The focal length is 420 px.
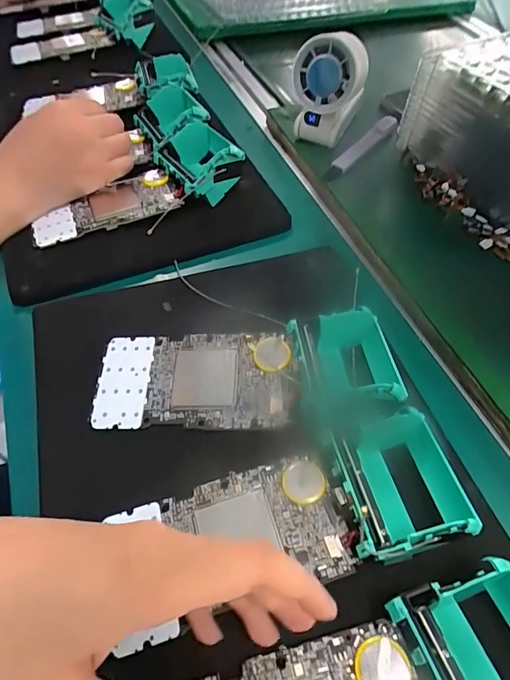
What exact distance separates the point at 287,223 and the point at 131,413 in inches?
9.11

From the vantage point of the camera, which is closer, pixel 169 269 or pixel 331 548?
pixel 331 548

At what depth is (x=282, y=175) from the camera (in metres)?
0.46

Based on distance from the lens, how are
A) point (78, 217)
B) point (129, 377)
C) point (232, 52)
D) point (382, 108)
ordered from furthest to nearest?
1. point (232, 52)
2. point (382, 108)
3. point (78, 217)
4. point (129, 377)

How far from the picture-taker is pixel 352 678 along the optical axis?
0.19 m

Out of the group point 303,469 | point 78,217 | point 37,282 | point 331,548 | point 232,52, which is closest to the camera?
point 331,548

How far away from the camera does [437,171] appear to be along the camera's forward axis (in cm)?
42.1

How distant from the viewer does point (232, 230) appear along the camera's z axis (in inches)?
15.21

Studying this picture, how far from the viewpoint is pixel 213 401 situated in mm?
268

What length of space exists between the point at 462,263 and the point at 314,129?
20.6cm

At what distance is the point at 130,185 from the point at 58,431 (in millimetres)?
247

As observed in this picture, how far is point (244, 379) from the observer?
10.83 inches

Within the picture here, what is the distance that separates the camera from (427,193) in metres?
0.40

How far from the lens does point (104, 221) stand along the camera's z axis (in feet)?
1.23

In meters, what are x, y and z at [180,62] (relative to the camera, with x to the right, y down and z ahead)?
(-0.090, -0.335, 0.512)

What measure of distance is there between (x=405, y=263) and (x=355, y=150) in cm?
15.2

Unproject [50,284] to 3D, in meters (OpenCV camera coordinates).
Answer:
(-0.168, -0.046, 0.348)

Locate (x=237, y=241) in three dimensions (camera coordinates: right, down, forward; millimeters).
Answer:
(-16, -89, 385)

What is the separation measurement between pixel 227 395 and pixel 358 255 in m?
0.19

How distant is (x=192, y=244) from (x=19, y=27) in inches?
24.40

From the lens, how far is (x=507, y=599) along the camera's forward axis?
20.9 cm

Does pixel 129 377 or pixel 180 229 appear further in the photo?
pixel 180 229

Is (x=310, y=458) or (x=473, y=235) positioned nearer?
(x=310, y=458)
